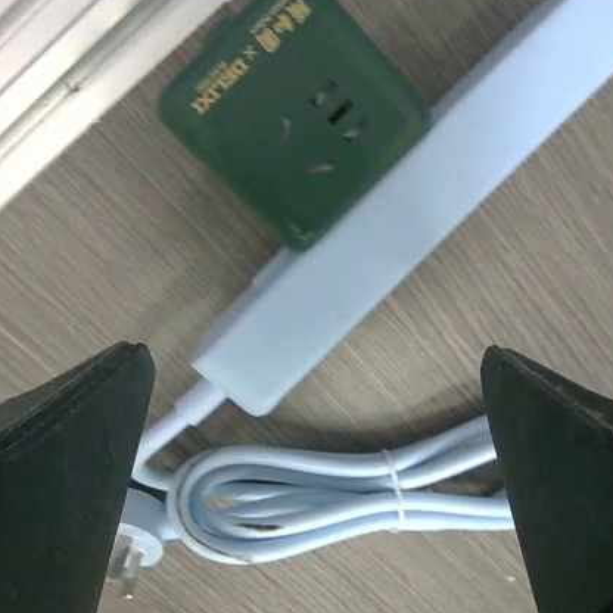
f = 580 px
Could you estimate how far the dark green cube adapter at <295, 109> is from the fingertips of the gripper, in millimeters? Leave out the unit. 68
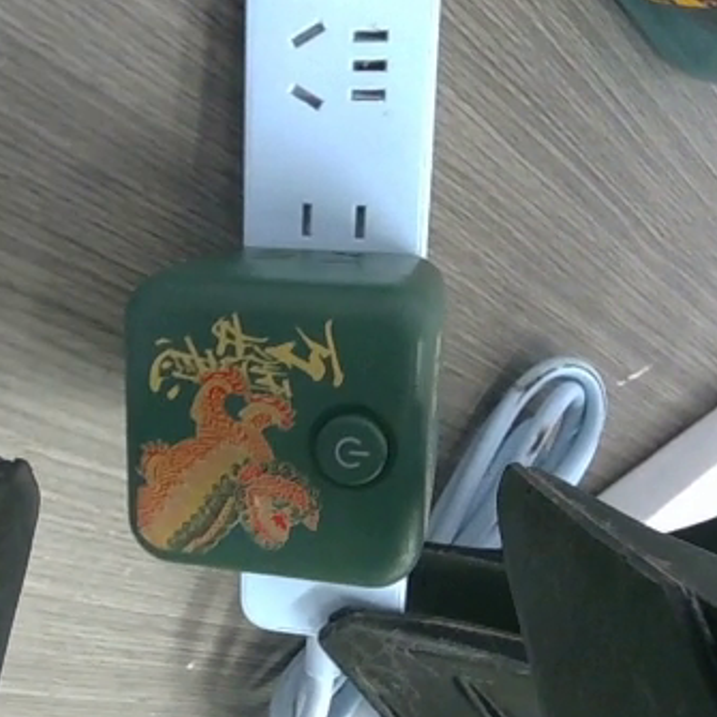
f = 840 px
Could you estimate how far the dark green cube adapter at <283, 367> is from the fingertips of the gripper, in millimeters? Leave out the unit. 21
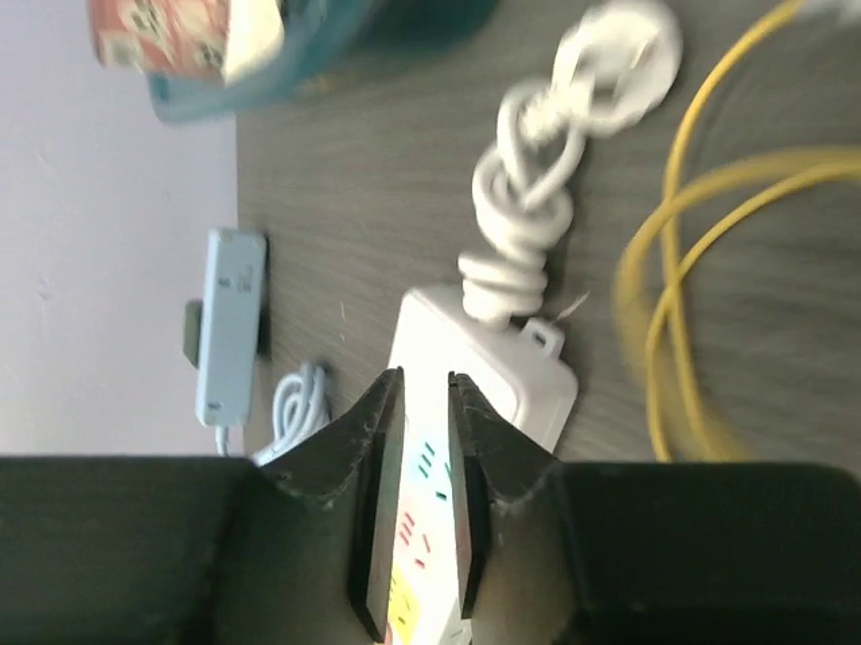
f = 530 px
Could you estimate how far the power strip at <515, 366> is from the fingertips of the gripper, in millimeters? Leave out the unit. 41
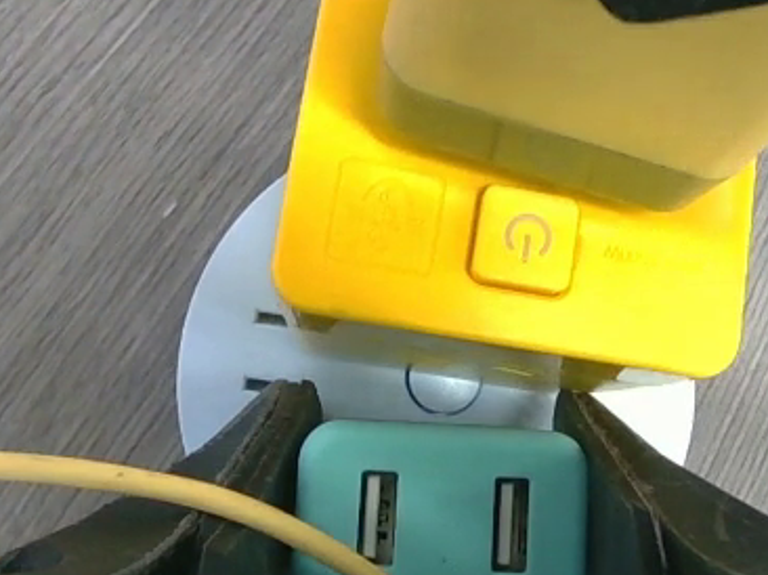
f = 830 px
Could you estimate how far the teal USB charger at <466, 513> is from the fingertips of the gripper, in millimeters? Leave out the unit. 41
